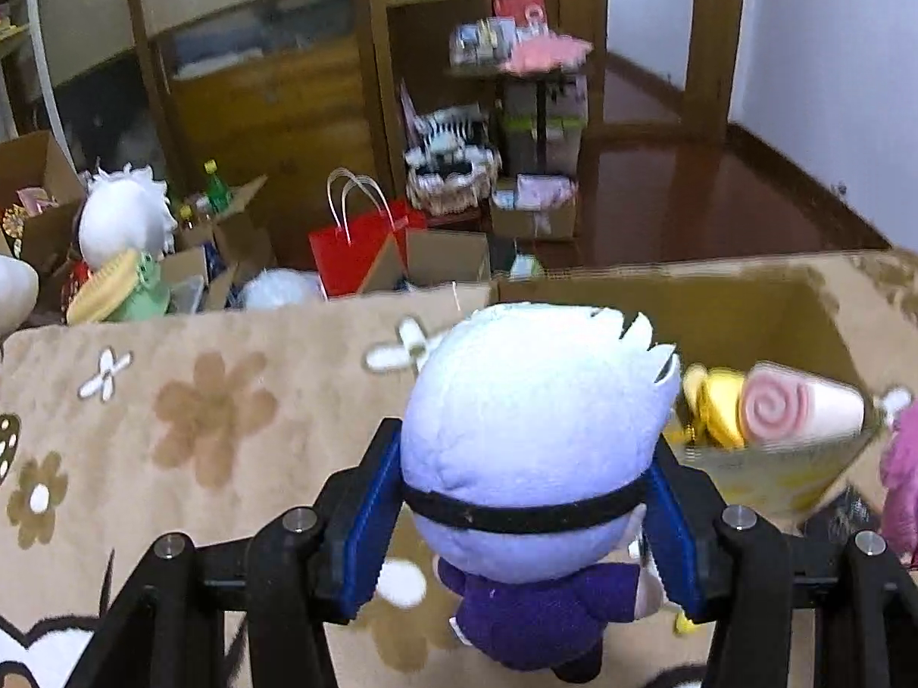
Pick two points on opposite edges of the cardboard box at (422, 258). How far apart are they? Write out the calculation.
True span ≈ 21.2 cm
Edge pixels: (373, 263), (489, 252)
Span in pixels = √((489 − 373)² + (263 − 252)²) = 117 px
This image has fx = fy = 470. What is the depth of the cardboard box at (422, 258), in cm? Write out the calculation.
Distance from the camera = focal length × true span ÷ span in pixels = 470 × 21.2 ÷ 117 = 85.2 cm
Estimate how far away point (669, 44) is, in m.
1.738
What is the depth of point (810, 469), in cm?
22.8
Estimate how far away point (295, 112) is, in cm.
117.4
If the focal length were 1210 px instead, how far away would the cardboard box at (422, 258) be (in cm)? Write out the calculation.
Distance from the camera = focal length × true span ÷ span in pixels = 1210 × 21.2 ÷ 117 = 219.2 cm
